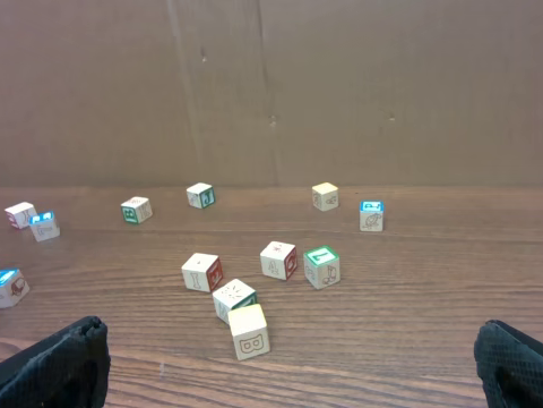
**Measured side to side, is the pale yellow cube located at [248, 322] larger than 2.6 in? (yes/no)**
no

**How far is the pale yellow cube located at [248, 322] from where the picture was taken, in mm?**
313 mm

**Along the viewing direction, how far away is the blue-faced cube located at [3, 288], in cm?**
39.2 cm

